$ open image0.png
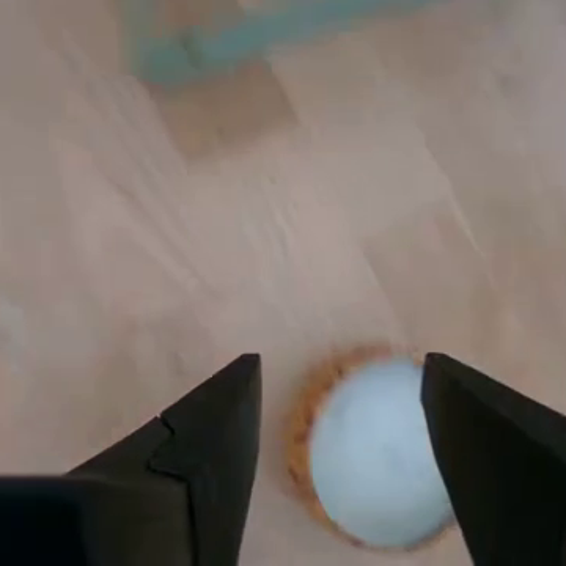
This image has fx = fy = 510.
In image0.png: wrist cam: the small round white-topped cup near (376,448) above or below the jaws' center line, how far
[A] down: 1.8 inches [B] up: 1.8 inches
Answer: [A]
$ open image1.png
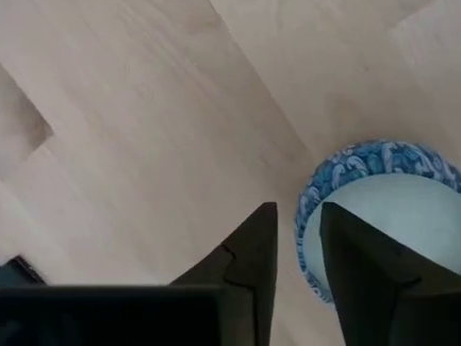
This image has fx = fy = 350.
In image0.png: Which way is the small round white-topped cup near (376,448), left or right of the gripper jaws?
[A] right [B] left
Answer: [A]
